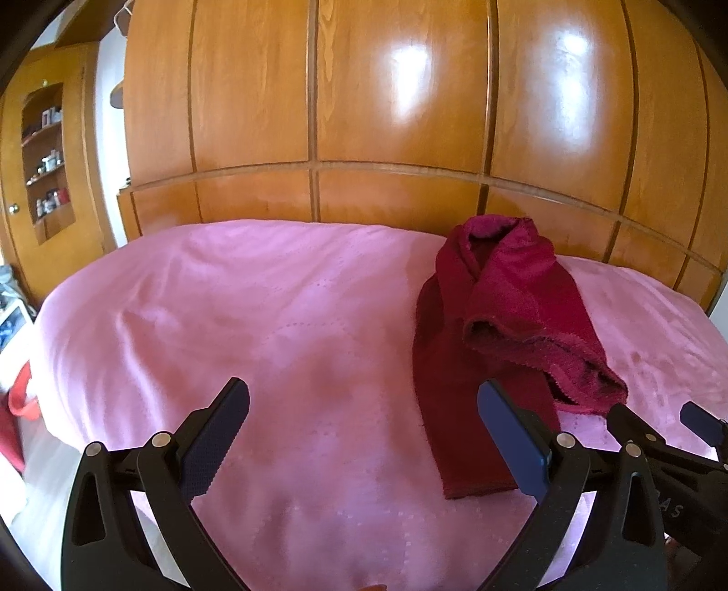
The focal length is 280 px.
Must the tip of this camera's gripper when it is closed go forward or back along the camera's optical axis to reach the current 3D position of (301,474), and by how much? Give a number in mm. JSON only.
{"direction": "forward", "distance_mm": 36}

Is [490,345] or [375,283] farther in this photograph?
[375,283]

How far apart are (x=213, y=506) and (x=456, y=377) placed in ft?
0.703

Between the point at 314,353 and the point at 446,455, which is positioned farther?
the point at 314,353

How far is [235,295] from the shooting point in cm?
35.4

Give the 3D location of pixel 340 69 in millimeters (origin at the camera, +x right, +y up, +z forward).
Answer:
(-52, 468, 423)

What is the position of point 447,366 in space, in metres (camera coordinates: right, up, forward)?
(0.070, -0.058, 0.225)

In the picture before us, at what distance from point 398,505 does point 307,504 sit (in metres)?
0.061

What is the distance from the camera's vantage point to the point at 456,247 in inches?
13.37

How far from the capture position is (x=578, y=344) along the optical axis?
0.559ft

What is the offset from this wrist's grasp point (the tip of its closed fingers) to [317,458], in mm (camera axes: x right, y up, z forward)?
(-35, -84, 48)

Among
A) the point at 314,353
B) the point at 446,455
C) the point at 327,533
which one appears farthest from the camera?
the point at 314,353

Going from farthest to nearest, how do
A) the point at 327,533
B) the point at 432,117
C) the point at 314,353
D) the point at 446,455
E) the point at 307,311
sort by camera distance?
the point at 432,117
the point at 307,311
the point at 314,353
the point at 446,455
the point at 327,533

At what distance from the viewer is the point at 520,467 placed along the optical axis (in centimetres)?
6.5

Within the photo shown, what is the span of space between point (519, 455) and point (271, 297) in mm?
337

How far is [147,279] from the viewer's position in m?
0.370

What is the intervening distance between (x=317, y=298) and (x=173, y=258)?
1.051 feet

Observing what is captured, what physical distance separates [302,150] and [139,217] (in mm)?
708

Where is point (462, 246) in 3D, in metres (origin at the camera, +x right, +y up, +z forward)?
(0.120, 0.065, 0.329)

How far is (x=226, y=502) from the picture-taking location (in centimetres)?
13.7

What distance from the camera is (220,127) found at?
1.725ft

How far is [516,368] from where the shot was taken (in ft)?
0.604

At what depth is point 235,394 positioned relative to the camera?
0.096 meters

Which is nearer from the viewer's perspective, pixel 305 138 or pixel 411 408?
pixel 411 408

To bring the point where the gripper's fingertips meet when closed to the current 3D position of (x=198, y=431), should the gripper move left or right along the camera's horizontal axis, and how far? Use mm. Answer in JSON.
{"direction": "left", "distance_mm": 53}

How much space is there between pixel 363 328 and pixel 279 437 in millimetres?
153

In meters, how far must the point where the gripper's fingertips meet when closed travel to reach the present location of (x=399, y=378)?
0.126
